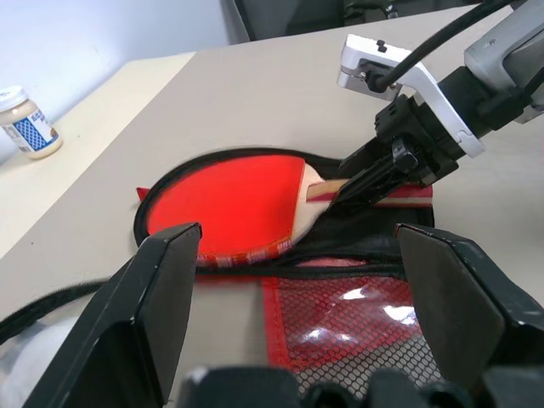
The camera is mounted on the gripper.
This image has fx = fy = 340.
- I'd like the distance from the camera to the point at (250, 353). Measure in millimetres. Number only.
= 224
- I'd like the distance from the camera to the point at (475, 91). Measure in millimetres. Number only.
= 197
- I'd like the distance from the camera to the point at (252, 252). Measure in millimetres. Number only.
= 271
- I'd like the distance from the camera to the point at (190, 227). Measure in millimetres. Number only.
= 95
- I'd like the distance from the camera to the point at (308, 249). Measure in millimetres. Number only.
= 265
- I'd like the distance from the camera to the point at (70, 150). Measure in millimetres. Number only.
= 573
